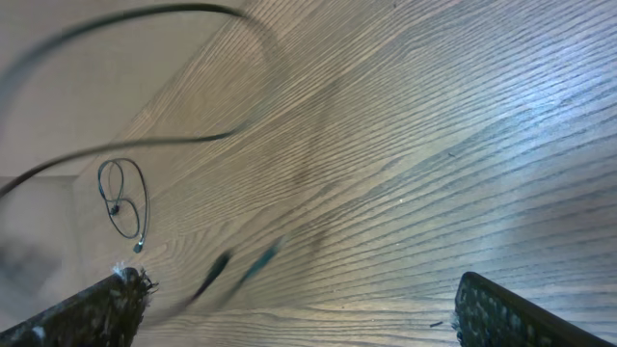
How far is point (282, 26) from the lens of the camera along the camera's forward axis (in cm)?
35.9

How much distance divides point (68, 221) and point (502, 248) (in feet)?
3.371

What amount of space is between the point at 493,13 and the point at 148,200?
581mm

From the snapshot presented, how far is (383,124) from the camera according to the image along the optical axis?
285mm

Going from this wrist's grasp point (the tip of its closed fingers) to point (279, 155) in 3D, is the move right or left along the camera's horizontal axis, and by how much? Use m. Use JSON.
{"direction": "left", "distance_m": 0.031}

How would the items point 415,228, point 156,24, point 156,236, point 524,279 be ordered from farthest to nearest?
1. point 156,236
2. point 156,24
3. point 415,228
4. point 524,279

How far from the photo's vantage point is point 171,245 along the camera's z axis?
0.533 m

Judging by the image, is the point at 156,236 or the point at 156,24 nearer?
the point at 156,24

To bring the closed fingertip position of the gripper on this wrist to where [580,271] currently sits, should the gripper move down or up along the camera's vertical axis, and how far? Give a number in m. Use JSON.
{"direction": "down", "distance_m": 0.030}

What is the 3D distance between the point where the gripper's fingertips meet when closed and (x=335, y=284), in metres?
0.243

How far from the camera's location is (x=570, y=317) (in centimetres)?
20.6

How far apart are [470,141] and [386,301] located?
0.160 m

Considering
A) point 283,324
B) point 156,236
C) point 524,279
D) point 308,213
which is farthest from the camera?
point 156,236

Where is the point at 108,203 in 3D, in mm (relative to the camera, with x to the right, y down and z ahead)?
(-450, 73, 708)

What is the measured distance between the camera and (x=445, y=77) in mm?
250

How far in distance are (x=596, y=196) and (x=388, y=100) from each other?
0.159m

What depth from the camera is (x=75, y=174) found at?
32.79 inches

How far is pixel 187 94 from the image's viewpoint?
48.8cm

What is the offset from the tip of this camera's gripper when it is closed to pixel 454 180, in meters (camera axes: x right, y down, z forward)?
(0.119, -0.028, 0.153)

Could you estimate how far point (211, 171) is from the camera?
1.484 ft

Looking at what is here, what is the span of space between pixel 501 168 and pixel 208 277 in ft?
1.331

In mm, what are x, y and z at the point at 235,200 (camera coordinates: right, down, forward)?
(-94, 38, 420)

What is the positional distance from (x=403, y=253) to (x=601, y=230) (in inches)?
5.23

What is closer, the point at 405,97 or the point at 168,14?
the point at 405,97

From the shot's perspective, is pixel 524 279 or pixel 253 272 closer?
pixel 524 279

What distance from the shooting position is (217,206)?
0.446 metres

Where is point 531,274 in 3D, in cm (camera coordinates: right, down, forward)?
(15.9, 7.2, 21.8)
